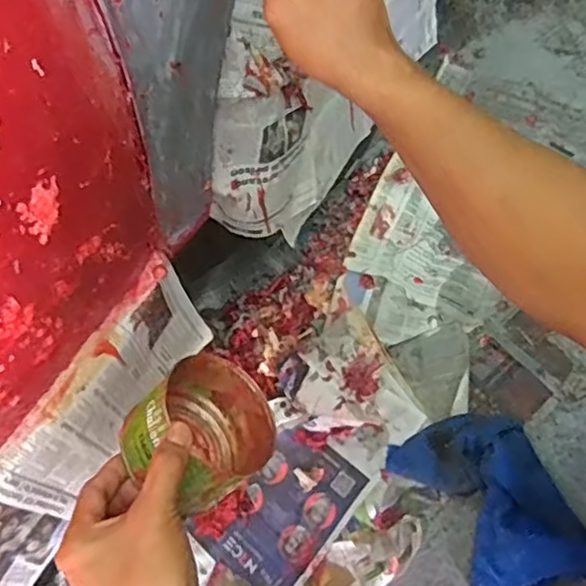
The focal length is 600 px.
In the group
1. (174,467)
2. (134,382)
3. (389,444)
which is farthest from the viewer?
(389,444)

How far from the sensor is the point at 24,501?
67.0cm

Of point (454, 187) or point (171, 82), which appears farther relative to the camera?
point (171, 82)

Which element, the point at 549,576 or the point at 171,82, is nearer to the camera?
the point at 171,82

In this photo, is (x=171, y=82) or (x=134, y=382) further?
(x=134, y=382)

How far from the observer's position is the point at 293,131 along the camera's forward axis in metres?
0.77

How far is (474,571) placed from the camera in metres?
0.80

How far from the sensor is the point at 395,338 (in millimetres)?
941

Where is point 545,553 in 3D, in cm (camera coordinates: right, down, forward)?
(31.3, 32.1, 76.0)

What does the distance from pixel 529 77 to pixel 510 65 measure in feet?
0.16

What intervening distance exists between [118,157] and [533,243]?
0.37 m

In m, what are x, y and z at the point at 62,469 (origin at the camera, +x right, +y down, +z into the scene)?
(-0.261, 0.199, 0.717)

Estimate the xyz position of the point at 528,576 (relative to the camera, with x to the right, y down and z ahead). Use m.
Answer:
(0.287, 0.343, 0.752)

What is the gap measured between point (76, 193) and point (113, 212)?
6.1 cm

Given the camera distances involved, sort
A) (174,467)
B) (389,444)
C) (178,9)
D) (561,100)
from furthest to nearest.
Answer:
(561,100) > (389,444) > (178,9) > (174,467)

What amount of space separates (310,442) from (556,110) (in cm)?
78.8

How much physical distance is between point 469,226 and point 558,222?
52 millimetres

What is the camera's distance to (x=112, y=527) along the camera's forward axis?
1.278 feet

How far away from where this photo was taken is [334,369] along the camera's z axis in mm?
845

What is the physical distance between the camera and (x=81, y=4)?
16.97 inches

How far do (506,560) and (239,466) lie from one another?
44.0cm

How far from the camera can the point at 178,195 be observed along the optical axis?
25.90 inches

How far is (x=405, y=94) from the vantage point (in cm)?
34.5
